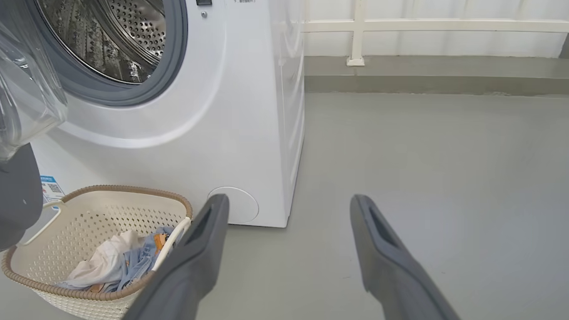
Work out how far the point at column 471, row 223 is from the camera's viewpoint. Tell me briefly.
The camera is 65.0 centimeters from the point at column 471, row 223.
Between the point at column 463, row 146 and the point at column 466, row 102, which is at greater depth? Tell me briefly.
I think the point at column 466, row 102.
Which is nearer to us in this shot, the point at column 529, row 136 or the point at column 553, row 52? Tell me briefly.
The point at column 529, row 136 is in front.
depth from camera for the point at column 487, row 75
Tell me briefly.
It's 110.4 centimeters away.
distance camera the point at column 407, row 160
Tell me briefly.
I'd say 84.1 centimeters.
